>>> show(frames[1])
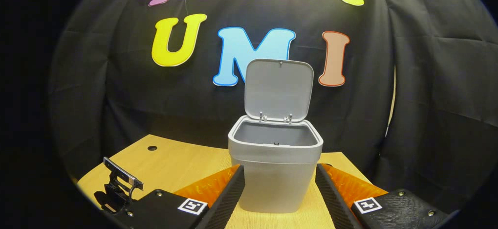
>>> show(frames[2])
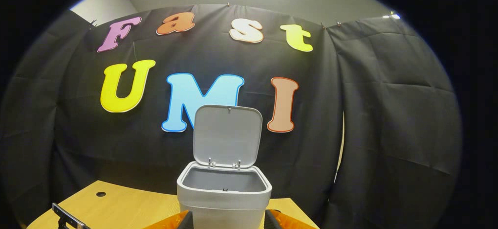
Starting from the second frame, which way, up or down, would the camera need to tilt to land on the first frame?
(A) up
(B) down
(B)
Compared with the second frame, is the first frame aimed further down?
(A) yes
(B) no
(A)
